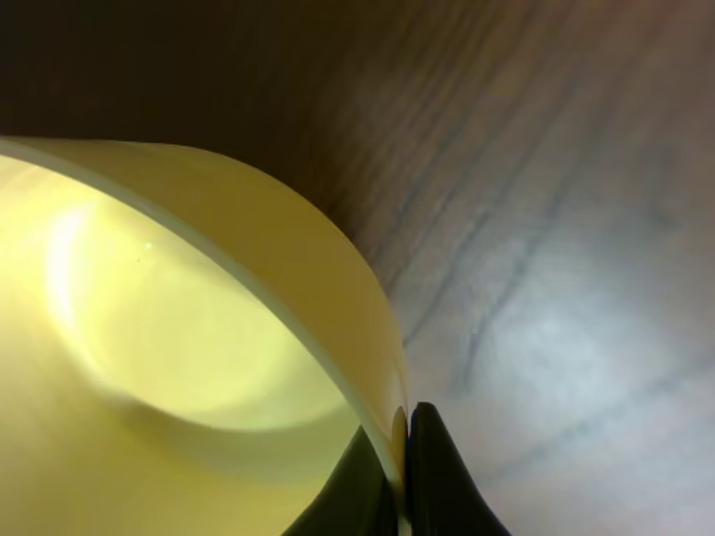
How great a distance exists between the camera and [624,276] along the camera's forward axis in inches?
5.31

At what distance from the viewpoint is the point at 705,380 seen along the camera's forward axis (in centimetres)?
14.6

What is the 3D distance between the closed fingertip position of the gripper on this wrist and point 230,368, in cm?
6.8

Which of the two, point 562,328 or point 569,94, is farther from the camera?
point 562,328

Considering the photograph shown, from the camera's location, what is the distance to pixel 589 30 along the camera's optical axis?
0.364ft

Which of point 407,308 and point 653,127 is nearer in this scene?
point 653,127

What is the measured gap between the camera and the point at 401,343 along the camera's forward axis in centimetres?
15.2

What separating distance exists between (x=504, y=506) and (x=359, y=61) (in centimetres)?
16.2

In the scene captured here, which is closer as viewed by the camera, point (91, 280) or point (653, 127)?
point (653, 127)

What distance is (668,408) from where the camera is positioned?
5.98 inches

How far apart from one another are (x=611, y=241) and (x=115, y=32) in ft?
0.466

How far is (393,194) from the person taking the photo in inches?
5.25

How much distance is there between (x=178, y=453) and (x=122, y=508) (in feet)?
0.062

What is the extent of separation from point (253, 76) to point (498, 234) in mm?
77

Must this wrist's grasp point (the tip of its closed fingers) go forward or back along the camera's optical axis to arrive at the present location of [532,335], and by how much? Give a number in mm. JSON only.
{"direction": "forward", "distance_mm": 52}

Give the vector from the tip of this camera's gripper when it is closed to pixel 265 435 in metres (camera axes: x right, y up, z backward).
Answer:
(-0.034, -0.015, -0.050)

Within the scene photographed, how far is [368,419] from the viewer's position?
72 mm

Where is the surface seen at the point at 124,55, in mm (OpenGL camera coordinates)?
(-59, 54, -127)

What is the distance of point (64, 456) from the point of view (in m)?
0.142

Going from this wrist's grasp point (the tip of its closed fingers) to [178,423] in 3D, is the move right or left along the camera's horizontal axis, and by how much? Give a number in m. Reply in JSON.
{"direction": "left", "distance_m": 0.062}

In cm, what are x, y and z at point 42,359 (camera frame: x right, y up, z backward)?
(-8.9, -2.6, -14.5)

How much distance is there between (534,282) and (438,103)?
58 mm

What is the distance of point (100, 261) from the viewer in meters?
0.137

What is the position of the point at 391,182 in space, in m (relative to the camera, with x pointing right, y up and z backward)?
(0.010, 0.023, -0.132)

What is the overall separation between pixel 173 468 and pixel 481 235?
4.47 inches
